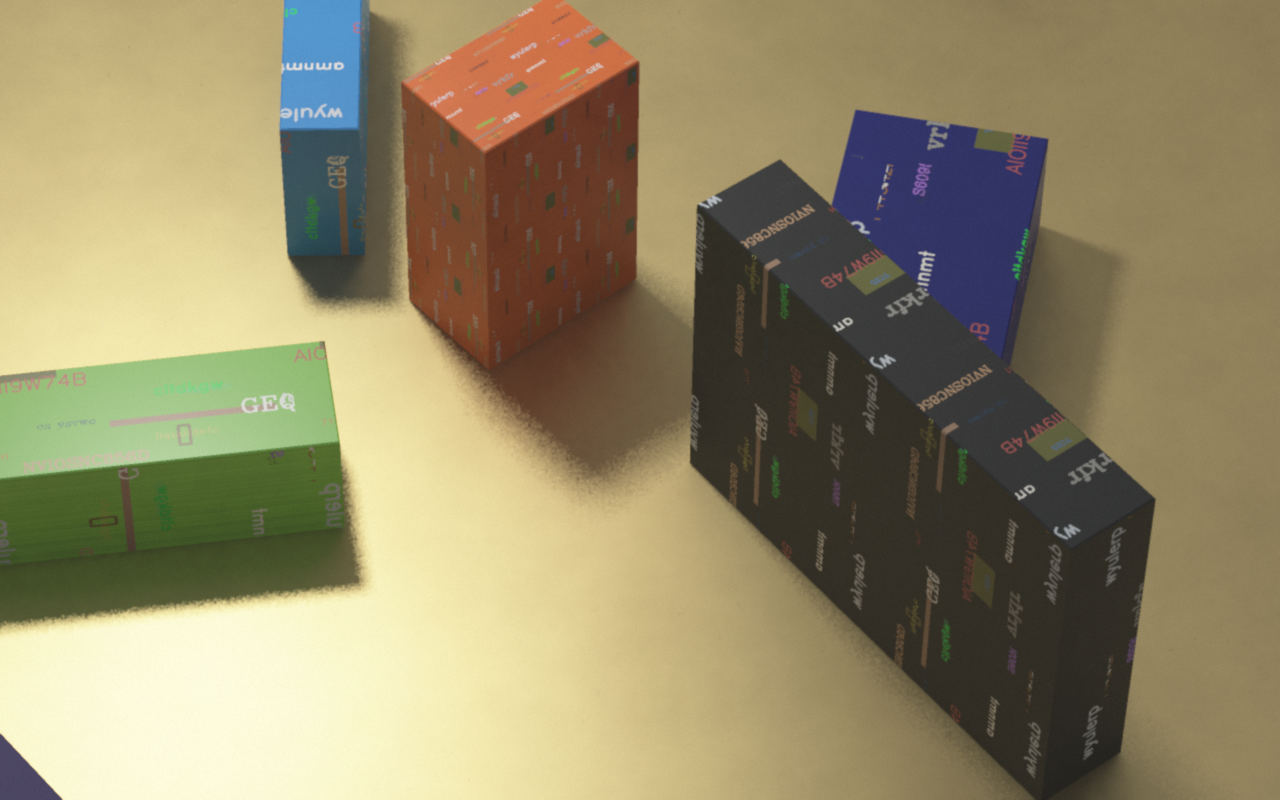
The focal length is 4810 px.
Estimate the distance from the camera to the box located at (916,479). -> Around 2.21 m
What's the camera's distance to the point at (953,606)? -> Around 2.23 m
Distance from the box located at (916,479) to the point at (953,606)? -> Around 0.07 m
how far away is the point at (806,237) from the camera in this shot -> Around 2.24 m
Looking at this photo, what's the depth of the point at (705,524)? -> Around 2.37 m
